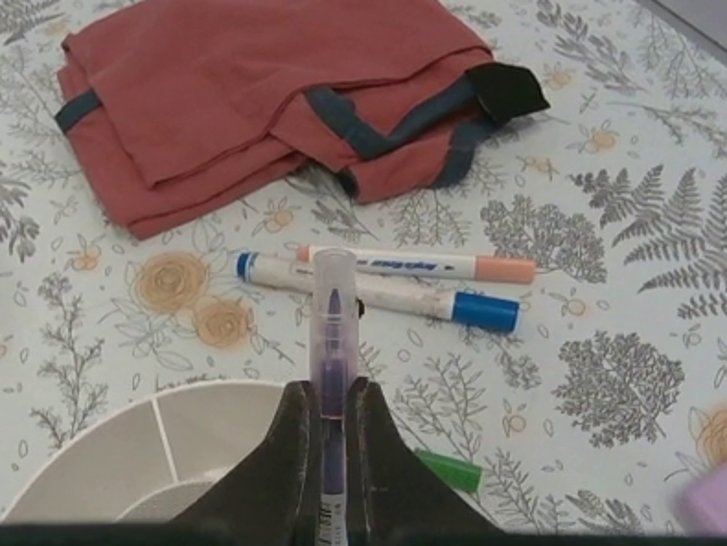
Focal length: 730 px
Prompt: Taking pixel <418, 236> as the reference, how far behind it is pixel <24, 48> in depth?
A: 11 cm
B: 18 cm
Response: A

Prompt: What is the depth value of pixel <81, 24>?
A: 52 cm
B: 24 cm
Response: A

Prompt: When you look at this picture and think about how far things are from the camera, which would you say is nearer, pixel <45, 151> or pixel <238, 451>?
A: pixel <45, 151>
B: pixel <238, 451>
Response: B

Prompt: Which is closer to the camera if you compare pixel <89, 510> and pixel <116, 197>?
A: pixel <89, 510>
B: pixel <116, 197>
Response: A

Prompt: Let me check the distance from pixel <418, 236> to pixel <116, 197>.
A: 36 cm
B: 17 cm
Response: B

